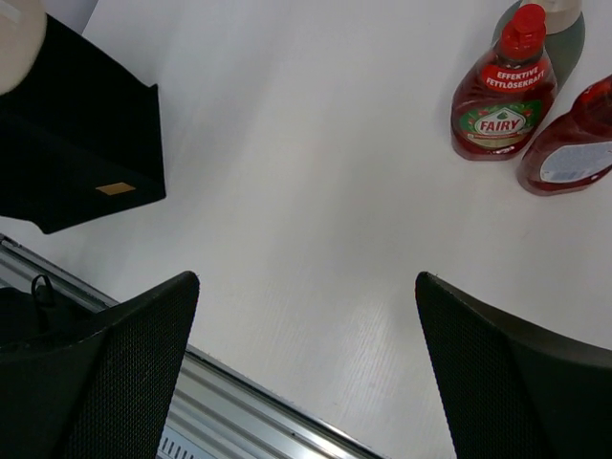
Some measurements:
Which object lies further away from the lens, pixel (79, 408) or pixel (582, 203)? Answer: pixel (582, 203)
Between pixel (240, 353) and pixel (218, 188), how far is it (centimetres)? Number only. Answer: 23.8
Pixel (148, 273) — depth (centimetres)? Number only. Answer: 56.6
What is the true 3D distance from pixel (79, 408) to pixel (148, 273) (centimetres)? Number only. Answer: 53.3
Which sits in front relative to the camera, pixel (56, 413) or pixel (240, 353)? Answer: pixel (56, 413)
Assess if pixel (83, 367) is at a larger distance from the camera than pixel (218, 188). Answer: No.
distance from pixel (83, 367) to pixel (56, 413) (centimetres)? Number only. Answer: 0.9
